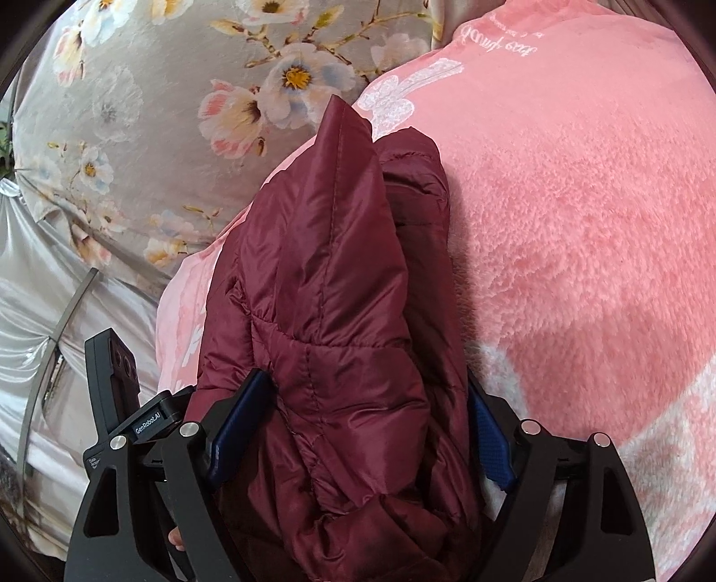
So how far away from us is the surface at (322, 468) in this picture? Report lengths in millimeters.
About 87 millimeters

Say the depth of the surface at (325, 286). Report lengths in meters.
About 0.086 meters

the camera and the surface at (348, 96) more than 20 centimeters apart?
Yes

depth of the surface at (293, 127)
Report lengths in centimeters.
About 56.3 centimeters

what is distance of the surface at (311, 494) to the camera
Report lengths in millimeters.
About 83 millimeters

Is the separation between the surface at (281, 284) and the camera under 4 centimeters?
No

